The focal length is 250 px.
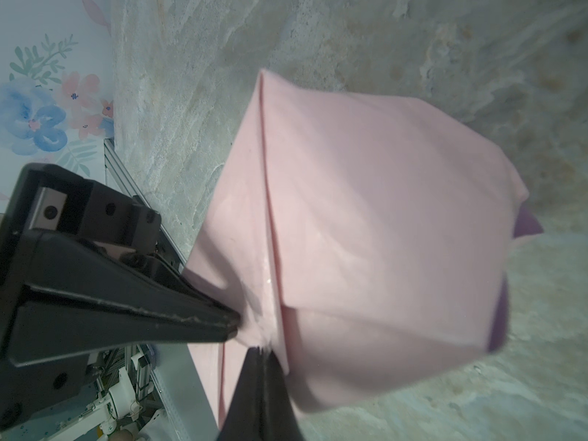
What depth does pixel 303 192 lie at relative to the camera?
62mm

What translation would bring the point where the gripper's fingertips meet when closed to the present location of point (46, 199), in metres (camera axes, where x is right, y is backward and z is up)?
(-0.098, -0.005, 0.059)

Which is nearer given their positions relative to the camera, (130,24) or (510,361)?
(510,361)

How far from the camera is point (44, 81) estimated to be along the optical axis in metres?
0.431

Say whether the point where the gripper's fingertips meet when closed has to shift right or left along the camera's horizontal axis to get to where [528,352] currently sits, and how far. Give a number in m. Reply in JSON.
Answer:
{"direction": "right", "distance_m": 0.144}

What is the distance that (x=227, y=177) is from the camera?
0.087 m

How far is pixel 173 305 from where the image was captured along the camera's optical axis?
3.50 inches

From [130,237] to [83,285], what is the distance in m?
0.054

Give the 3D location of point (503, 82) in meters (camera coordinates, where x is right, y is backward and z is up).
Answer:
(0.104, -0.141, 0.065)

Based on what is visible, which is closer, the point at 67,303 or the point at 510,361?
the point at 67,303

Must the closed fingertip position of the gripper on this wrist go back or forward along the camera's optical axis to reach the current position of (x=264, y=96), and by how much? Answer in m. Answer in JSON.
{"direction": "back", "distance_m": 0.030}

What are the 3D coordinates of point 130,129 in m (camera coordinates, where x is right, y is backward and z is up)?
(-0.329, -0.456, 0.171)

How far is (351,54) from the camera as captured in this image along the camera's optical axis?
0.593 ft

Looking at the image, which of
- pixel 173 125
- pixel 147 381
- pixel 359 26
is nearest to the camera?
pixel 359 26

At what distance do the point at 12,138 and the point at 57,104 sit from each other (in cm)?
11.1

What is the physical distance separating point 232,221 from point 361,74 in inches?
5.77

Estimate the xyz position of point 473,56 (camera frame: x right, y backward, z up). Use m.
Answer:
(0.093, -0.145, 0.081)

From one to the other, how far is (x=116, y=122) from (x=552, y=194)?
2.156 ft

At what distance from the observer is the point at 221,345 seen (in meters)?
0.112

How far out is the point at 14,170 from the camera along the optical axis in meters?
0.467

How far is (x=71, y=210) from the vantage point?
110mm

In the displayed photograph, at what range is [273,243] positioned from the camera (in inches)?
3.03

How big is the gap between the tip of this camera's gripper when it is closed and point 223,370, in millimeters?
32

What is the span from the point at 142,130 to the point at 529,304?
52.2cm

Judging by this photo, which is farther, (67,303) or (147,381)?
(147,381)

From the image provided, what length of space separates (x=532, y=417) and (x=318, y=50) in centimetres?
25.9

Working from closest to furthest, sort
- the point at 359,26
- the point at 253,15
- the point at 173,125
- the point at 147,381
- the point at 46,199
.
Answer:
the point at 46,199 < the point at 359,26 < the point at 253,15 < the point at 173,125 < the point at 147,381
